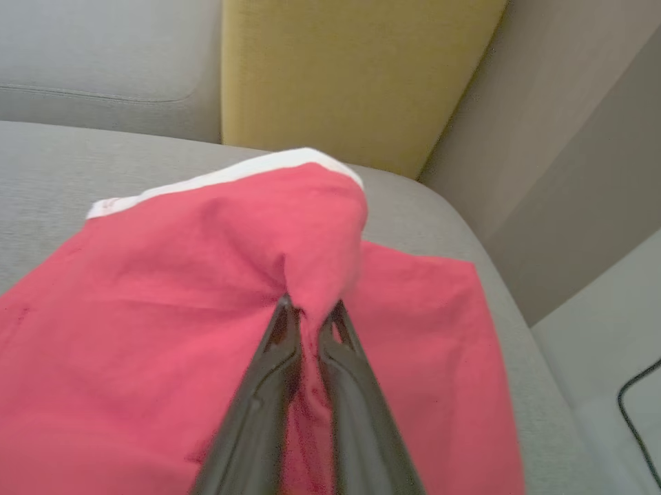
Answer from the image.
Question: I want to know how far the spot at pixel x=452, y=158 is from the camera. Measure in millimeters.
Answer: 507

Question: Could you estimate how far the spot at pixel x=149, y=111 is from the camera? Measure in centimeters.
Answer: 45.9

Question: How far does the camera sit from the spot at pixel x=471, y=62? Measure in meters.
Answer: 0.423

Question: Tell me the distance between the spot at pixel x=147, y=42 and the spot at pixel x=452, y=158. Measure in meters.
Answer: 0.514

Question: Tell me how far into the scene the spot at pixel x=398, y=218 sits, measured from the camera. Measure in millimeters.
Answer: 366

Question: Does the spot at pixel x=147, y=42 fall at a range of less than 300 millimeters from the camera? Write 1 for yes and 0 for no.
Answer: 0

